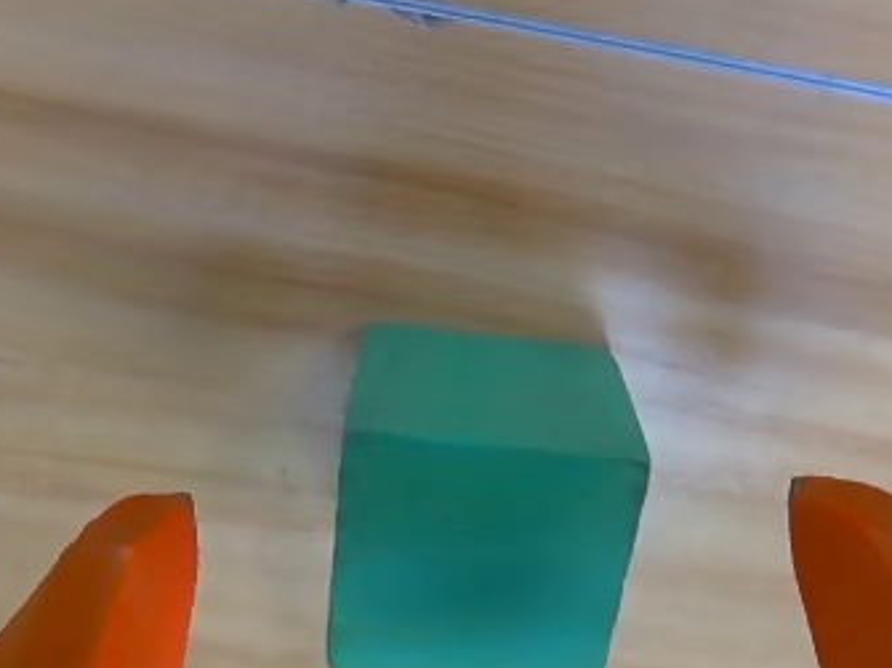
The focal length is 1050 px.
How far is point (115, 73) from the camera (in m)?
0.152
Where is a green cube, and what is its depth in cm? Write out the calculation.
Position in the image: (493, 483)
Edges: (338, 495), (637, 526)
Size in the image = √((637 - 338)² + (526 - 495)²) = 301 px
Actual size ≈ 4.0 cm
Depth = focal length × actual size / size in the image = 1050 × 4.0 / 301 = 14.0 cm
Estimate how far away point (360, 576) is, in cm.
14.5
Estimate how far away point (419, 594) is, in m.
0.146
